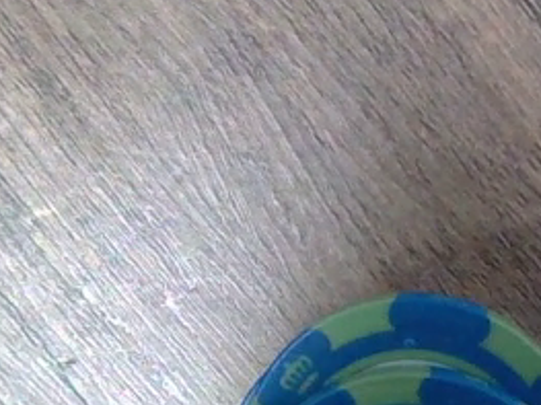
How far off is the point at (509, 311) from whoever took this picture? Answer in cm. Estimated at 11.1 cm.
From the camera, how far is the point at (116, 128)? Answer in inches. I'd say 4.6 in.
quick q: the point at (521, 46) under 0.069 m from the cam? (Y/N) N
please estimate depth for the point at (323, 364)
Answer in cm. Looks like 9.4 cm.
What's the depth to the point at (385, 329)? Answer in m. 0.094 m.
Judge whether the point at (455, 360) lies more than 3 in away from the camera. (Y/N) Y
